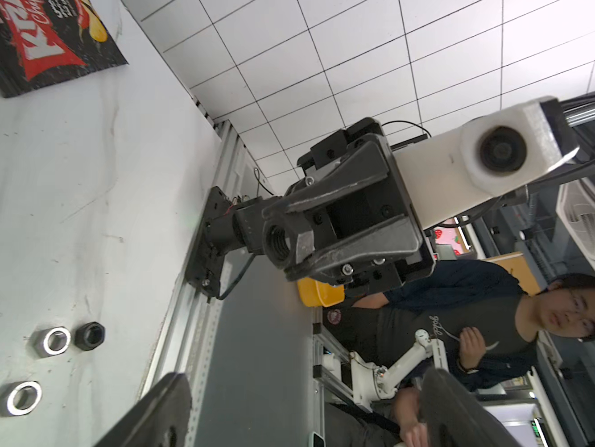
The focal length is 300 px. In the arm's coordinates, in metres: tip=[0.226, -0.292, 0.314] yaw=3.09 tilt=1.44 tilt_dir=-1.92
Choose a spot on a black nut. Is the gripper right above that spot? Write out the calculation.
Black nut: pixel (91, 332)
Where the gripper would land: left of the picture
Offset right in the picture: about 0.095 m
Offset up in the picture: about 0.107 m
Picture right, in the arm's axes = (cos(yaw), sin(yaw)) = (cos(3.09), sin(3.09)) = (-0.999, 0.052)
Picture up, in the arm's axes = (-sin(yaw), cos(yaw)) = (-0.052, -0.999)
Move = offset right * picture right + offset up * picture up = 0.095 * (-0.999, 0.052) + 0.107 * (-0.052, -0.999) = (-0.100, -0.102) m
New position = tip + move = (0.226, -0.292) + (-0.100, -0.102) = (0.126, -0.394) m
Distance to move = sqrt((-0.100)^2 + (-0.102)^2) = 0.143 m
Lined up (within 0.02 m)? 0.143 >= 0.02, so no
